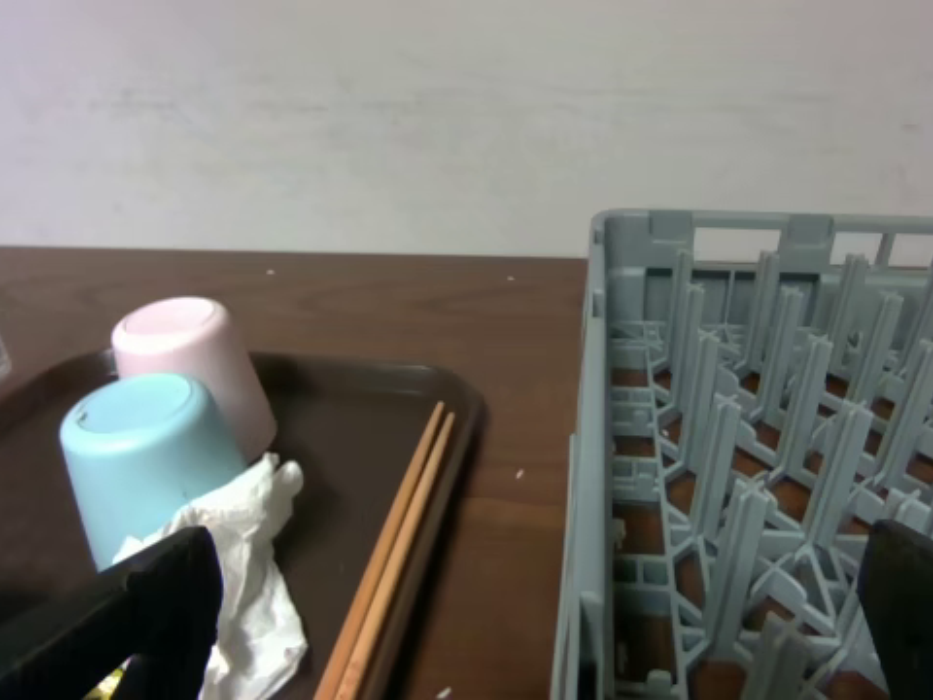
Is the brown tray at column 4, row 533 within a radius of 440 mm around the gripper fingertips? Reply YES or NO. YES
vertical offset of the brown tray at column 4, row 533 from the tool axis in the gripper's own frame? down 142 mm
